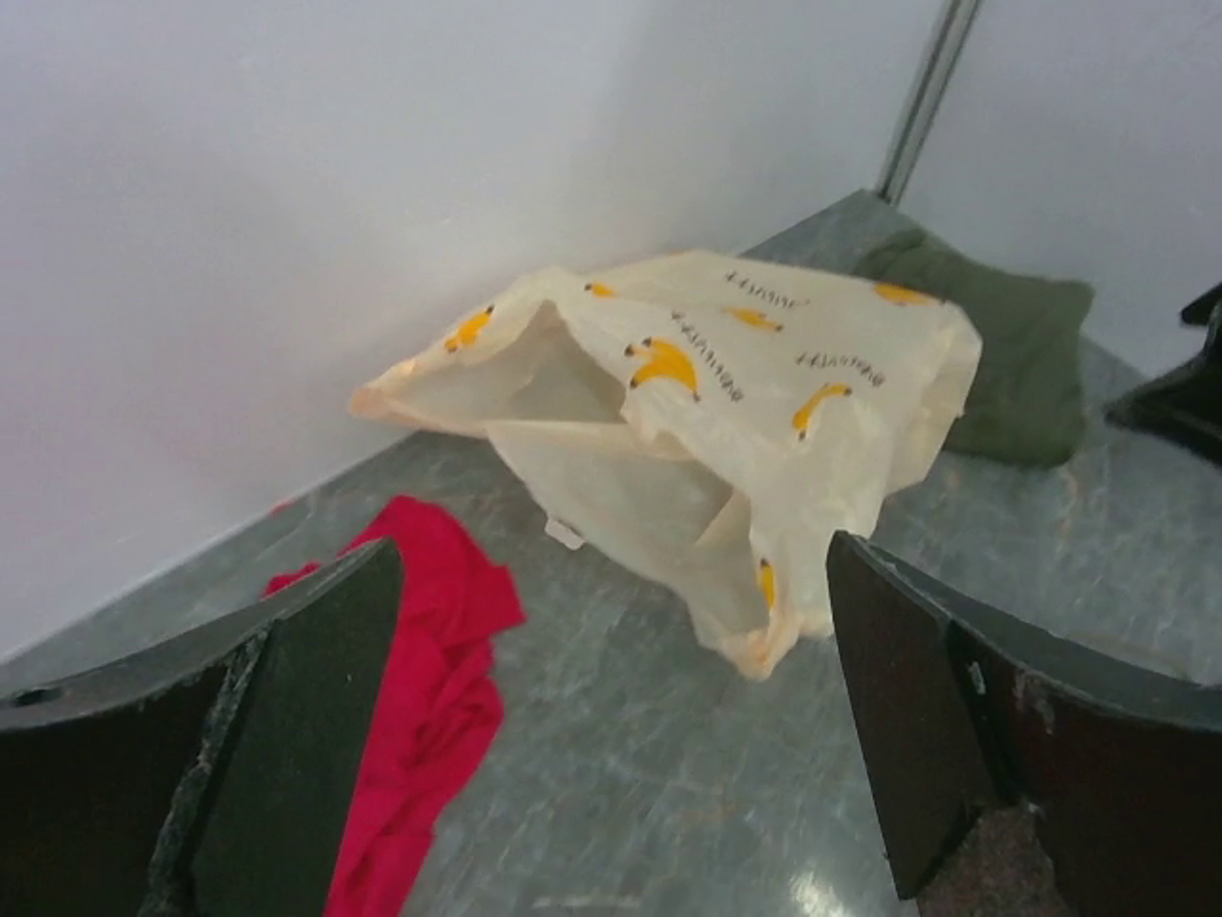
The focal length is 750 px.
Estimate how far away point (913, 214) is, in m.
0.93
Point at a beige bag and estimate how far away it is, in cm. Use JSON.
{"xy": [707, 402], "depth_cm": 52.0}
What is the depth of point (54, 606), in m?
0.55
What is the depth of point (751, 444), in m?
0.50
